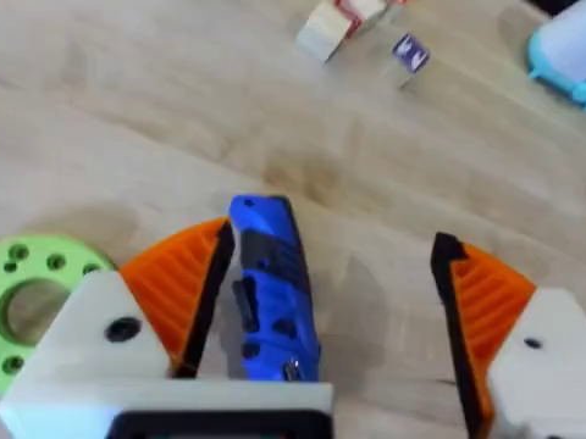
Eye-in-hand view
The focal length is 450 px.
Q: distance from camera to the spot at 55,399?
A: 13.7 cm
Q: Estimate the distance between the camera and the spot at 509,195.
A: 41.5 cm
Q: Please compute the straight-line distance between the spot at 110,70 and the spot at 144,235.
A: 11.6 cm
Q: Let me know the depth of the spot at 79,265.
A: 26.5 cm
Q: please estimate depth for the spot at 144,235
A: 29.8 cm
